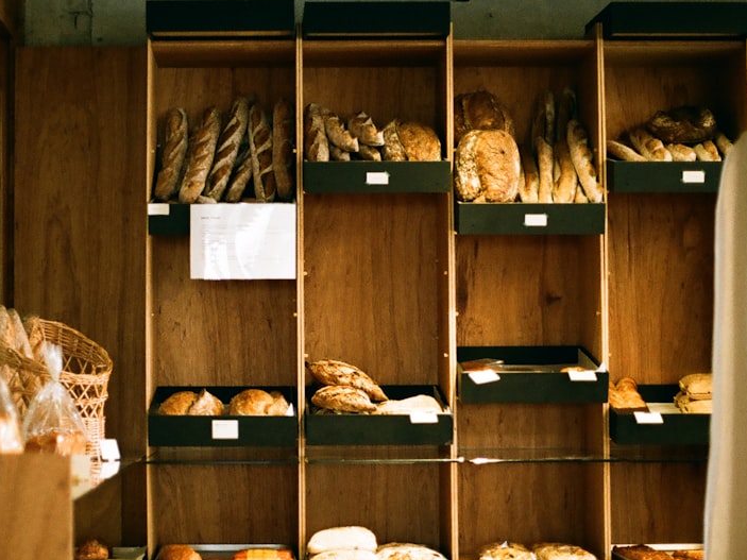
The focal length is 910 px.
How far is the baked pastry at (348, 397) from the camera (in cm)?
309.4
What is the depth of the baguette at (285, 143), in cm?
327.1
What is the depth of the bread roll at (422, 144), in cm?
323.4
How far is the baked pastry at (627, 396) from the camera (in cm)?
321.3
